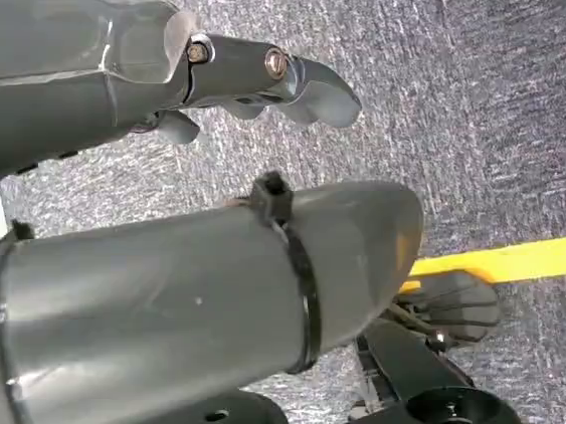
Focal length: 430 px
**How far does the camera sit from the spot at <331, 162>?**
about 62.9 centimetres

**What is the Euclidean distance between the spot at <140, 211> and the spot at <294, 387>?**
about 41.7 centimetres

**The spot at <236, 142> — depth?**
about 69.0 centimetres

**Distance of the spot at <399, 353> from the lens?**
about 33.5 centimetres

